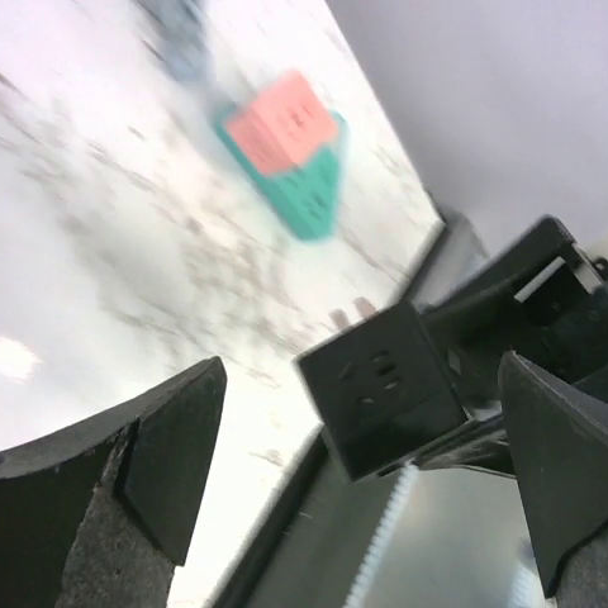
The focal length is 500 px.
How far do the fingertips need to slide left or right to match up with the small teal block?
Left by 2.3 inches.
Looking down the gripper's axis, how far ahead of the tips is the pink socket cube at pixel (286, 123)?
11.8 inches.
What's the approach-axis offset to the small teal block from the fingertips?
12.5 inches.
